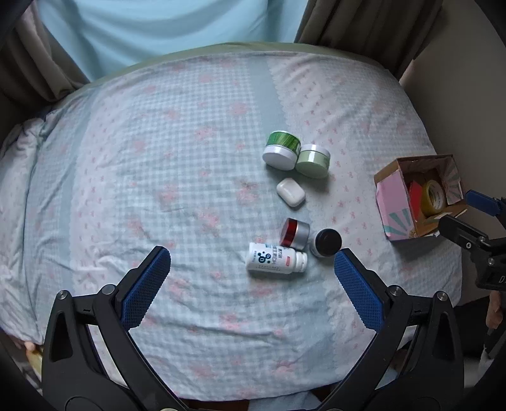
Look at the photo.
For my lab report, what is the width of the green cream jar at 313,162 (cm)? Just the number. 6.4
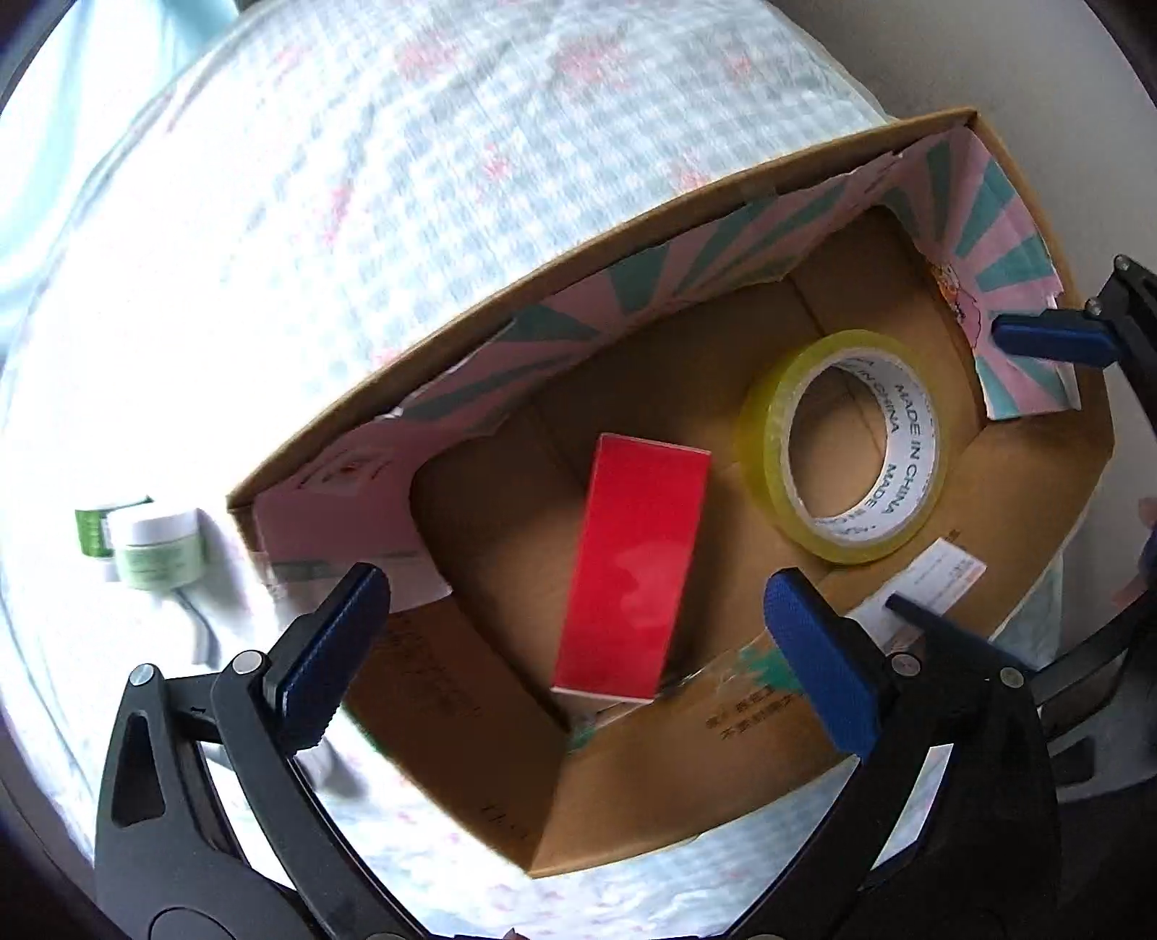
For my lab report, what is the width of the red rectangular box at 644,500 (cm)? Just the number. 4.0
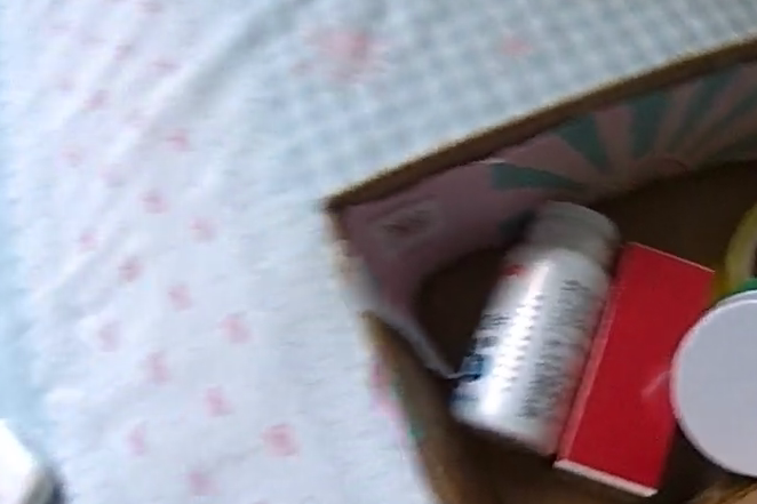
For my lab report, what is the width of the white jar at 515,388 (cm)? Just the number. 4.6
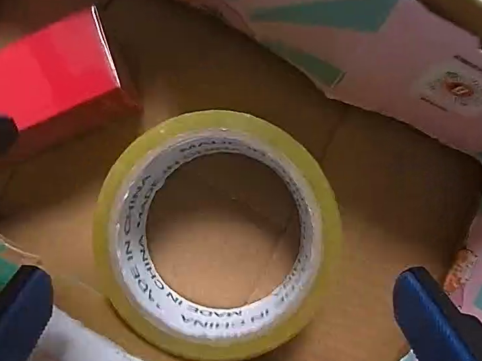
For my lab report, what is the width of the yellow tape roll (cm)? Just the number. 9.8
